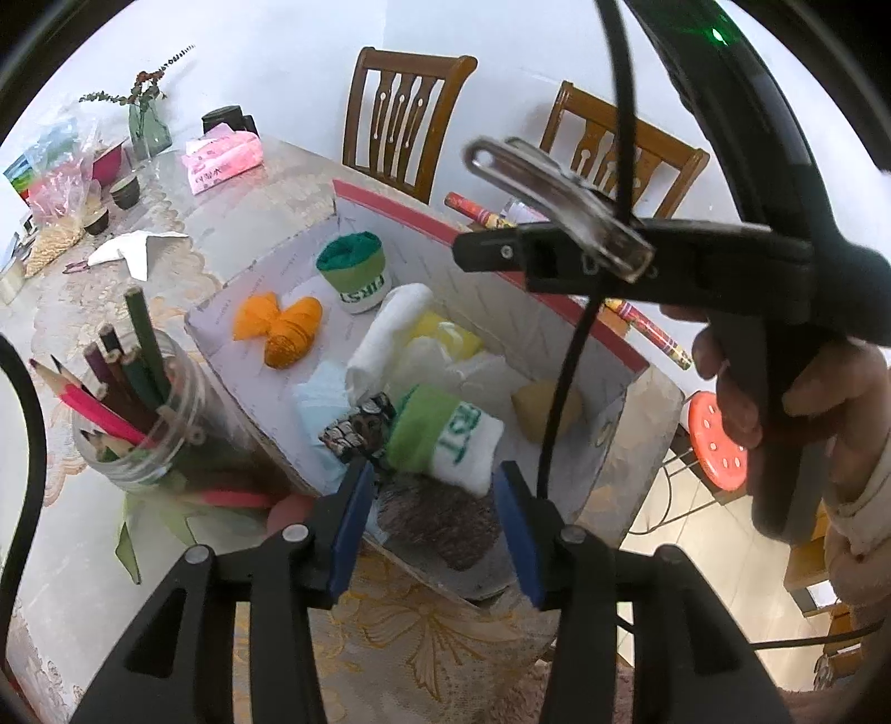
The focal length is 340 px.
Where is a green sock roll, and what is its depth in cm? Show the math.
Location: (357, 273)
Endpoints: (333, 288), (384, 253)
Size in the image = √((384 − 333)² + (288 − 253)²) = 62 px
Real size ≈ 4.7 cm
Distance = focal length × real size ÷ size in the image = 340 × 4.7 ÷ 62 = 25.8 cm
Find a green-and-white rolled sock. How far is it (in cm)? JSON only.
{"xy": [446, 440], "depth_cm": 14.3}
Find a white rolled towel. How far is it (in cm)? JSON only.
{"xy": [390, 329], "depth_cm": 18.8}
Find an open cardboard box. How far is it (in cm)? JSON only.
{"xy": [501, 320], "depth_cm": 23.7}
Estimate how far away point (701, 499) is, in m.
0.97
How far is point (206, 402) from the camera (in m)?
0.11
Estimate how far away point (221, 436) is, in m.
0.12
